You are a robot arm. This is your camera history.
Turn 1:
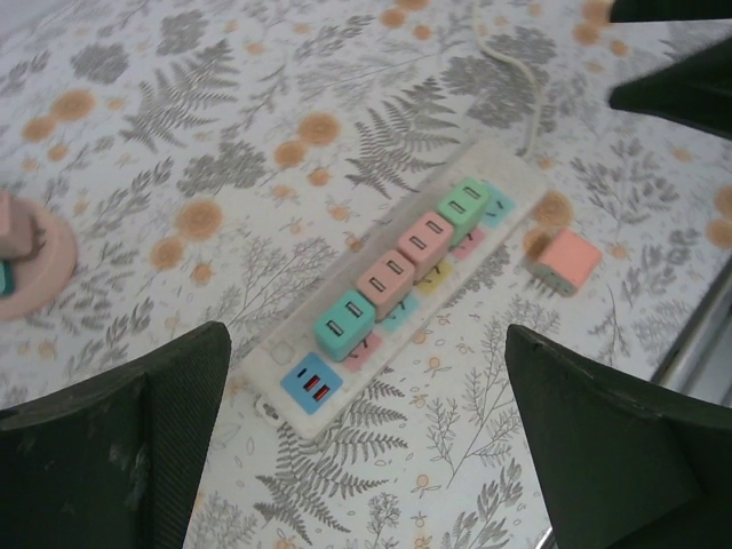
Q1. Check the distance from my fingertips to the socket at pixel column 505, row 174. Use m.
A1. 0.298

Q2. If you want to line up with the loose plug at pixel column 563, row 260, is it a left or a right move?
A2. right

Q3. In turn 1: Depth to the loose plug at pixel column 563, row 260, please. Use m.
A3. 0.371

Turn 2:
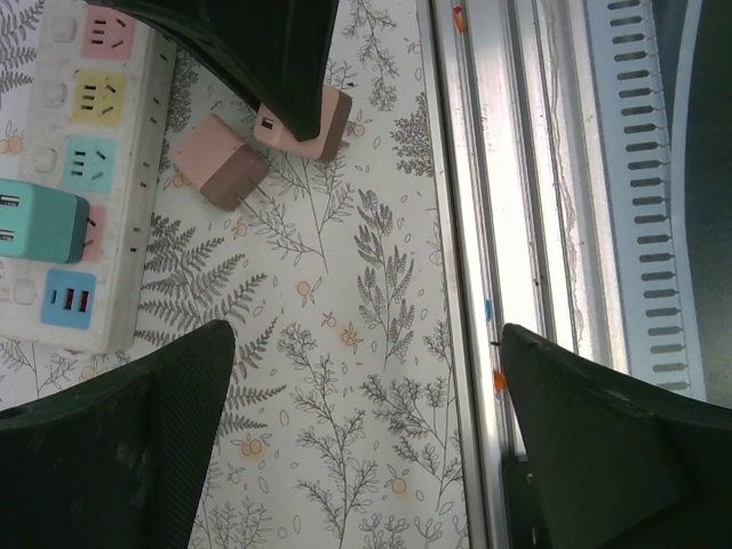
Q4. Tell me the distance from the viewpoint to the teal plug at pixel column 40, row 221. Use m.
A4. 0.234

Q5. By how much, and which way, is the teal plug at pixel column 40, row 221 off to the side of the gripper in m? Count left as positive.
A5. 0.172

